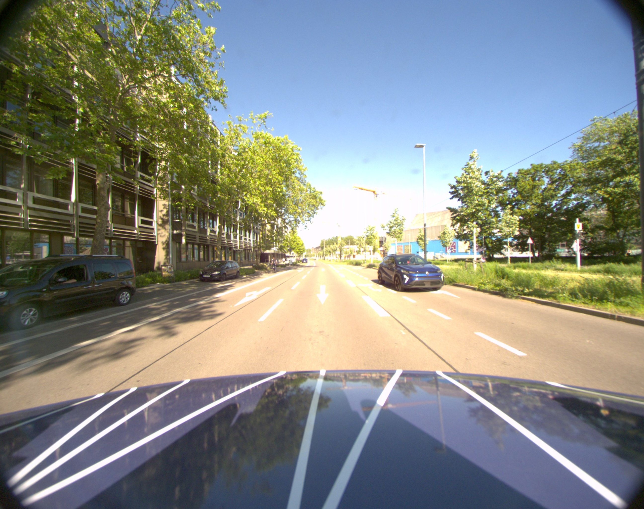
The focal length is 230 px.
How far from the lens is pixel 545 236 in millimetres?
36956

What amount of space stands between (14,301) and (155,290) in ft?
25.1

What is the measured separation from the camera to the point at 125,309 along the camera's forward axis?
27.4ft

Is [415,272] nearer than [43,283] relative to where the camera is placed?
No

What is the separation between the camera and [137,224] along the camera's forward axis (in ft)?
65.2

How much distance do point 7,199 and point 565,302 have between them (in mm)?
24725

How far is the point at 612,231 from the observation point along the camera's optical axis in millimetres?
30270

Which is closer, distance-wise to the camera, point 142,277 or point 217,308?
point 217,308

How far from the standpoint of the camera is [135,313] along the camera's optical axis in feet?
25.4

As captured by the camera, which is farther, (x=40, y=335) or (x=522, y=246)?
(x=522, y=246)

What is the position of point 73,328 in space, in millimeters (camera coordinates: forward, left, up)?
(6154, 6783, -1937)

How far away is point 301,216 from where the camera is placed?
30.7 metres

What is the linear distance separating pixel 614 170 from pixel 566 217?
30.2 ft

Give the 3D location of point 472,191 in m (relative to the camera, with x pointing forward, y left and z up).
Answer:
(10.44, -6.88, 3.02)

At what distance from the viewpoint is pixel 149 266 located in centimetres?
2207

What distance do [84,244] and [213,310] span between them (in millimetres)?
20587

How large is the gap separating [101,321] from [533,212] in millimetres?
46745

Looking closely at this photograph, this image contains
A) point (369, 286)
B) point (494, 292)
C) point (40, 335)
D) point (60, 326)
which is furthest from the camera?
point (369, 286)

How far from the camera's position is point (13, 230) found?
12.6m

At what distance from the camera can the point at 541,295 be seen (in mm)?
7217

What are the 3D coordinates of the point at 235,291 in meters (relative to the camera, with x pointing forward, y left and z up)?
(12.27, 4.74, -1.86)

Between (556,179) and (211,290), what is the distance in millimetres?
50382

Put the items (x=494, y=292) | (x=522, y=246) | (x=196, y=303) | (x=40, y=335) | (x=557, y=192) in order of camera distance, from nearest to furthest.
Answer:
(x=40, y=335) < (x=494, y=292) < (x=196, y=303) < (x=557, y=192) < (x=522, y=246)
